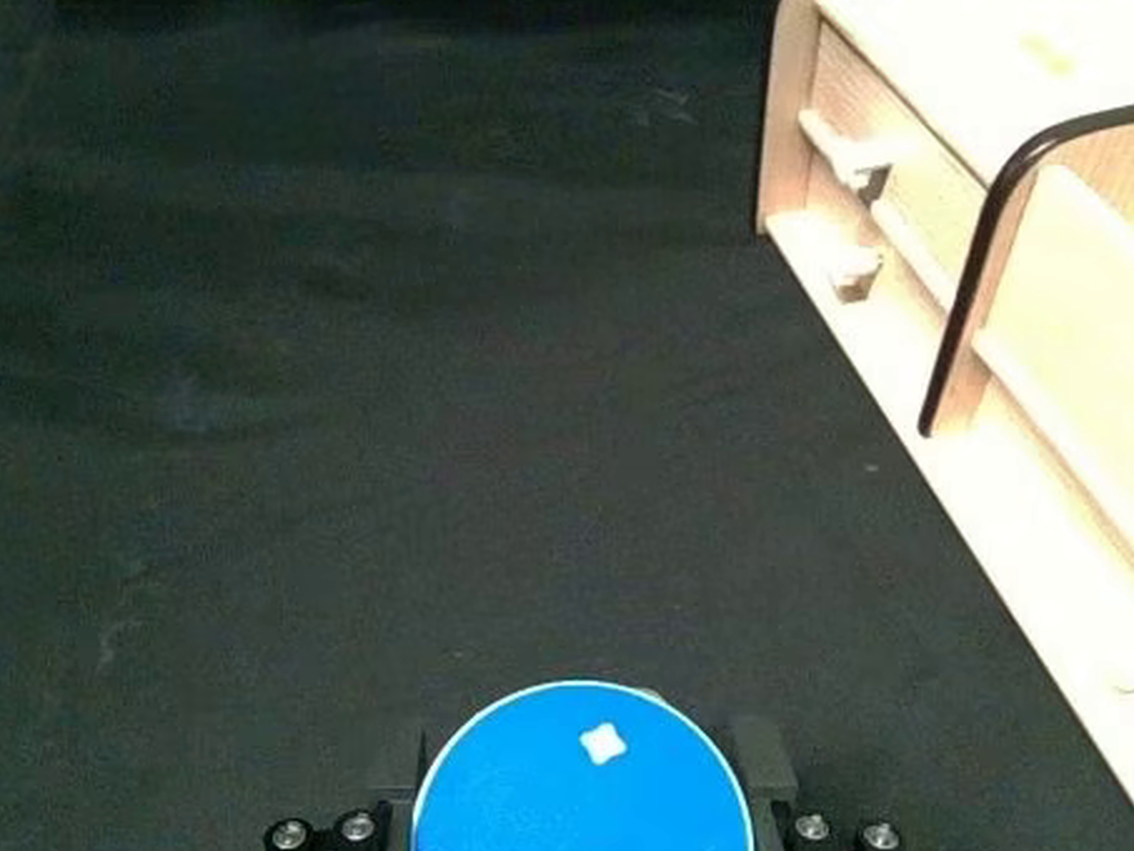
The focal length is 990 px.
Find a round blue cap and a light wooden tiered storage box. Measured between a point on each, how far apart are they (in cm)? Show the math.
Round blue cap: at (579, 809), depth ≈ 14.0 cm
Light wooden tiered storage box: at (1052, 151), depth ≈ 20.2 cm
Difference across the image ≈ 15.1 cm
Depth difference = 20.2 − 14.0 = 6.2 cm
Distance = √(difference across the image² + depth difference²) = √(15.1² + 6.2²) = 16.3 cm
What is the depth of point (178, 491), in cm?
28.4
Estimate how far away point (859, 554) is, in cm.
25.1
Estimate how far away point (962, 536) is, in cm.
25.2
